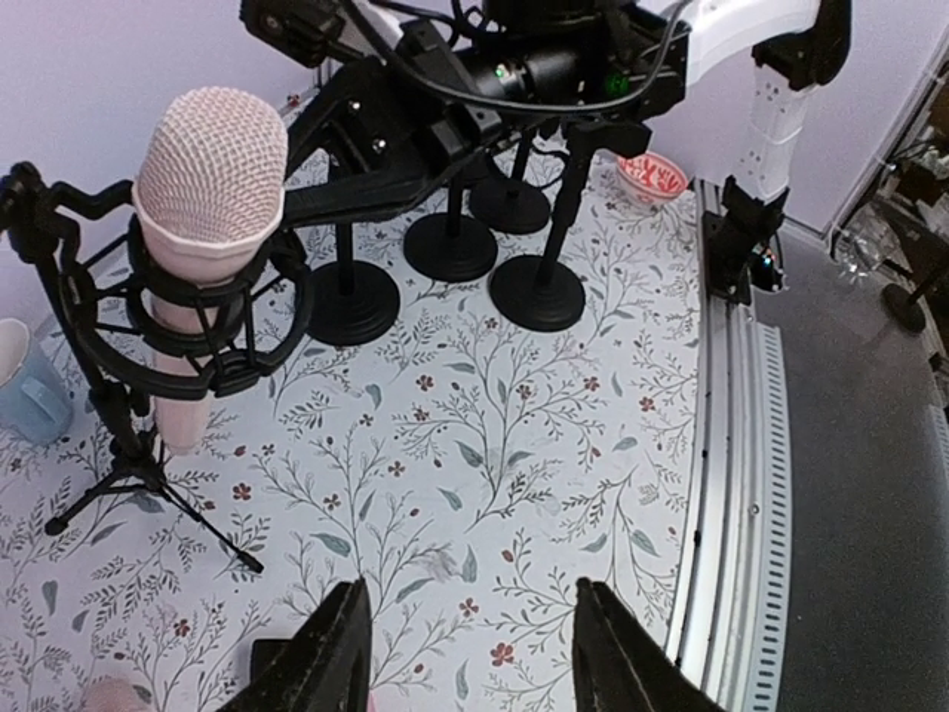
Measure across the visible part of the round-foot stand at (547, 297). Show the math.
Actual size ~ 10.8 cm
Edges: (490, 280), (583, 308)
Size in pixels = sqrt((583 - 490)**2 + (308 - 280)**2) = 97 px
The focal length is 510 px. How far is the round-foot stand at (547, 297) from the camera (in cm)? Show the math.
Depth = focal length * actual size / size in pixels = 510 * 10.8 / 97 = 56.8 cm
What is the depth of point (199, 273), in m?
0.156
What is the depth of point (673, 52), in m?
0.253
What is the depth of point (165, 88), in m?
0.529
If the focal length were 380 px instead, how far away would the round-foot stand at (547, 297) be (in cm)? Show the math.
Depth = focal length * actual size / size in pixels = 380 * 10.8 / 97 = 42.3 cm
